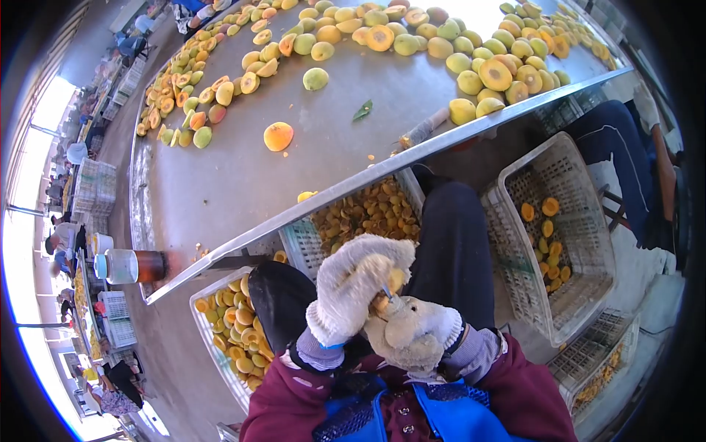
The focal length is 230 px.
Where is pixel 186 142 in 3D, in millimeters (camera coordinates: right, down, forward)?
(-479, -229, 522)

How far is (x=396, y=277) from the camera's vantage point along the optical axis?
0.727 feet

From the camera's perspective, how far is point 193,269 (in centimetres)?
41.4

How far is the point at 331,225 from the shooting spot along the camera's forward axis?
754 millimetres

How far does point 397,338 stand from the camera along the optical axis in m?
0.19

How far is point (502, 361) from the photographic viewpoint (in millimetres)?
219

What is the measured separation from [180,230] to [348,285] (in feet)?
1.87

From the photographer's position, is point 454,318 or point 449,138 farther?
point 449,138

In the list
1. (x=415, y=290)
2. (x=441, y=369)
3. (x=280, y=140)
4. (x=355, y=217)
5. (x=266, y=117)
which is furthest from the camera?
(x=355, y=217)

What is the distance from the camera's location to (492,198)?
51.6 centimetres

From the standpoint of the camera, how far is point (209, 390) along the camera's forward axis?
90.6 centimetres

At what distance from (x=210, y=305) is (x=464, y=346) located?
30.47 inches

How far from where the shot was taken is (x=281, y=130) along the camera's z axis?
0.41 m

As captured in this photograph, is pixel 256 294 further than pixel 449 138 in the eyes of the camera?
Yes

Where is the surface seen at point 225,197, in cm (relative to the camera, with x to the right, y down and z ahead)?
(-28.3, -5.1, 47.5)

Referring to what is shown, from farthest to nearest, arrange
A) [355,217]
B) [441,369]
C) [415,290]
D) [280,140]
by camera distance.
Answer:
[355,217]
[280,140]
[415,290]
[441,369]

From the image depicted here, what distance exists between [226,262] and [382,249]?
1.843 feet

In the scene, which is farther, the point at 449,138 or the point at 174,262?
the point at 174,262

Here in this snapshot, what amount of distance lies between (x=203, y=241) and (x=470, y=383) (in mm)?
621

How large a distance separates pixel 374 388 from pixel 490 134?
0.69 m

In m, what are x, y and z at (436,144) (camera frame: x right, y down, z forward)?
(0.142, -0.116, 0.321)

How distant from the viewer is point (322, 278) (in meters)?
0.21

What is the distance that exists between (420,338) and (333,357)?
11.7 cm
